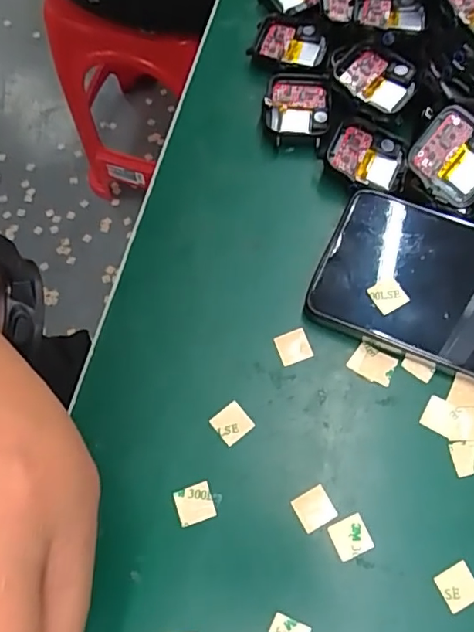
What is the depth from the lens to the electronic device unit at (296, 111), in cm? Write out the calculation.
Edge pixels: (279, 74), (279, 147)
Real size across the line of sight ≈ 4.1 cm
Size in pixels = 147 − 74 = 73 px
Focal length ≈ 520 px
Distance = focal length × real size ÷ size in pixels = 520 × 4.1 ÷ 73 = 29.2 cm
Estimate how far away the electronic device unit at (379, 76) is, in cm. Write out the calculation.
Edge pixels: (340, 59), (409, 99)
Real size across the line of sight ≈ 4.3 cm
Size in pixels = √((409 − 340)² + (99 − 59)²) = 80 px
Distance = focal length × real size ÷ size in pixels = 520 × 4.3 ÷ 80 = 27.9 cm
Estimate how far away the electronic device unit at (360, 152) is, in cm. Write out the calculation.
Edge pixels: (328, 144), (402, 175)
Real size across the line of sight ≈ 4.3 cm
Size in pixels = √((402 − 328)² + (175 − 144)²) = 80 px
Distance = focal length × real size ÷ size in pixels = 520 × 4.3 ÷ 80 = 27.9 cm
